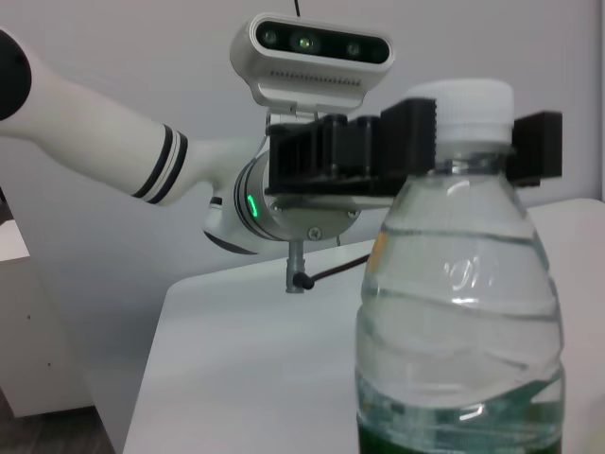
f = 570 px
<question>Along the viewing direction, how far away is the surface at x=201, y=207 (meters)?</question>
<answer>0.740</answer>
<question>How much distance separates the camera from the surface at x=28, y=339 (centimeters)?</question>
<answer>162.6</answer>
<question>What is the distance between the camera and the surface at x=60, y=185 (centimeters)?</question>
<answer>70.1</answer>
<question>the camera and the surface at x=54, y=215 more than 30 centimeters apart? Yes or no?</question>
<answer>yes</answer>
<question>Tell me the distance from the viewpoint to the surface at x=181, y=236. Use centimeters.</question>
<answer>75.4</answer>
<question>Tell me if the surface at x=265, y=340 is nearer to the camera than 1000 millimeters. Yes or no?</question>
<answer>yes</answer>
